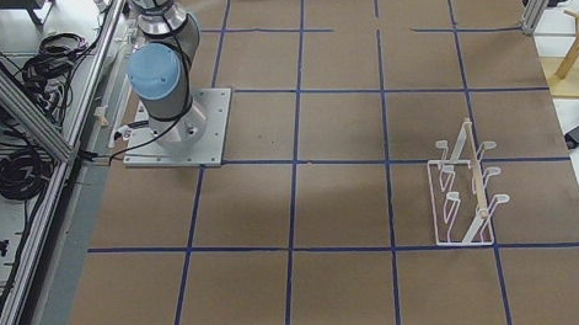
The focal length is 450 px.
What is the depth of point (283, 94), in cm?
129.7
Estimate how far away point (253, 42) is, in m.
1.392
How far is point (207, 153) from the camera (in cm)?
118.1
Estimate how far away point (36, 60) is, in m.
2.207
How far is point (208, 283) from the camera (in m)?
1.027
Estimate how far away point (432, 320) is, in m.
0.978
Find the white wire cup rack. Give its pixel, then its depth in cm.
(464, 206), 111.4 cm
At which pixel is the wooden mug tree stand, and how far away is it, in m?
(571, 78), 1.396 m
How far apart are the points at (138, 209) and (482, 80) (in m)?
0.997
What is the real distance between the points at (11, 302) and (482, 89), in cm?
179.8
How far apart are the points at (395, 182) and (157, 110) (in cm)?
60.5
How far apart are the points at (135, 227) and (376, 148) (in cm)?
63.0
